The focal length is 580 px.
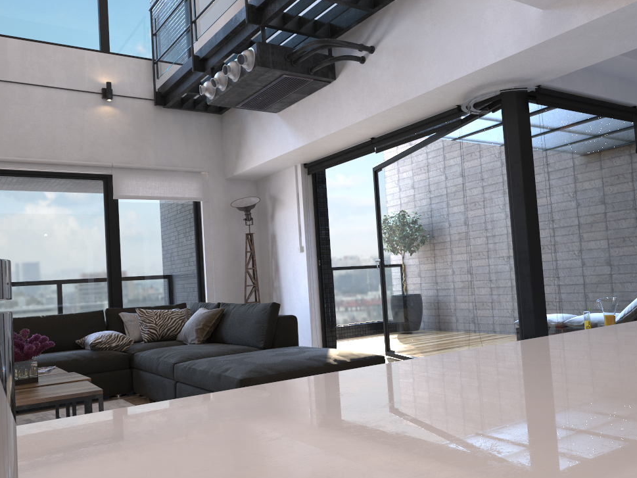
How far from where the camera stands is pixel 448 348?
16.4ft

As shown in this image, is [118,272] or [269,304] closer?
[269,304]

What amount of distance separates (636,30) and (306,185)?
3490 mm

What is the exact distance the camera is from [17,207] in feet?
18.1

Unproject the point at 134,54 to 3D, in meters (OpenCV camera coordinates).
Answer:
(-1.97, -1.97, 6.27)

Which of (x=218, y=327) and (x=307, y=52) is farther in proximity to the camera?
(x=218, y=327)

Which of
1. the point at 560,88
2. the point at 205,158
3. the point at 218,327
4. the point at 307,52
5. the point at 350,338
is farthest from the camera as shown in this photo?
the point at 350,338

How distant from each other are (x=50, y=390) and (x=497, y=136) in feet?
10.8

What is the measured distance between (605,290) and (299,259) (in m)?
2.91

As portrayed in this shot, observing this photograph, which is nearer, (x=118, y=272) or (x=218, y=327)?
(x=218, y=327)

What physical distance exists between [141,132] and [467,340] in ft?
12.8

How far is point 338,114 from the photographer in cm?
480

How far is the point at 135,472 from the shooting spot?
0.36 meters

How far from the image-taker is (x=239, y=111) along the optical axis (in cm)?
630

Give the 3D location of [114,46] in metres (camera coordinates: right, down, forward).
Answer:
(-2.15, -2.02, 6.16)

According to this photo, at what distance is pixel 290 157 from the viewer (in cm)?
571

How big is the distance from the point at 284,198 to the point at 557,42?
3.58 m

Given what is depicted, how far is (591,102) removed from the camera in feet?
14.1

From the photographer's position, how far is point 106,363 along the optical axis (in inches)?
179

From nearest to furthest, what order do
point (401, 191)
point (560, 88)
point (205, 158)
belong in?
point (560, 88)
point (401, 191)
point (205, 158)

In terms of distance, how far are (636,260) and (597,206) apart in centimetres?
64

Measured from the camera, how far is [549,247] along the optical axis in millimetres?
4063

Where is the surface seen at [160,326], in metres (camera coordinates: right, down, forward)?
(-1.41, 0.78, 5.17)
